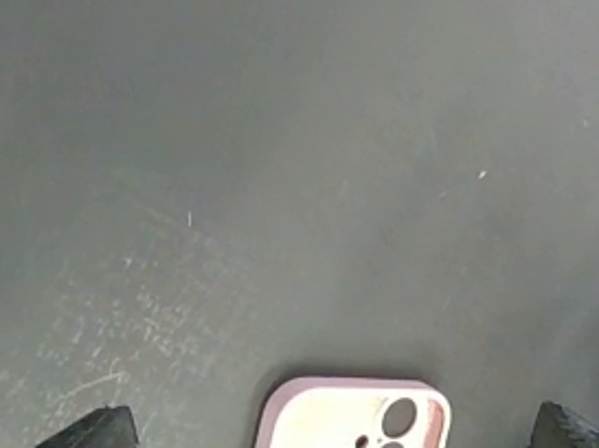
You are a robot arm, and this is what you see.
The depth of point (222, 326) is 27.0 centimetres.
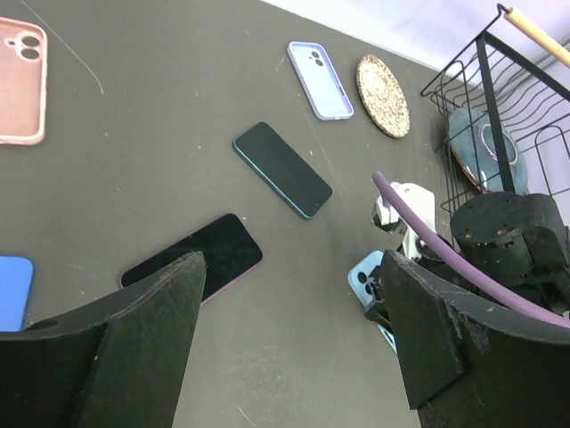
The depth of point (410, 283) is 11.1 centimetres.
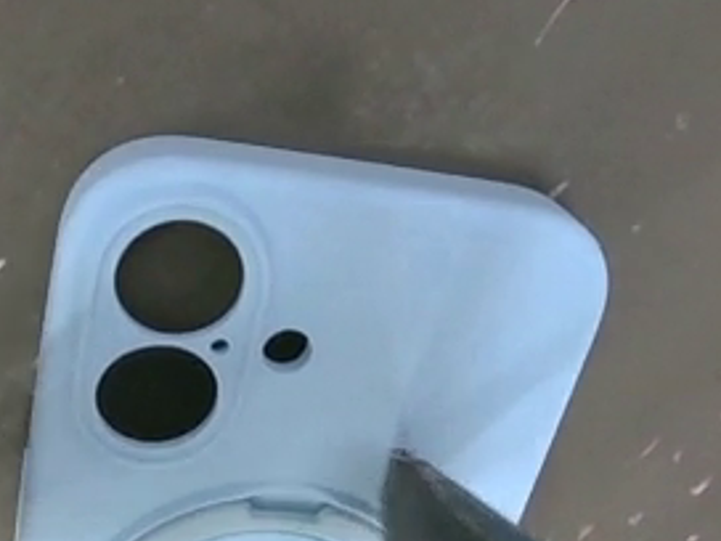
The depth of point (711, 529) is 18.8 centimetres.
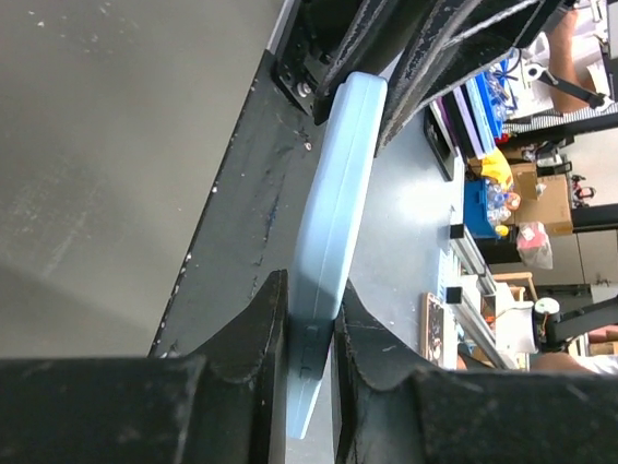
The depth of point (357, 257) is 46.7 centimetres.
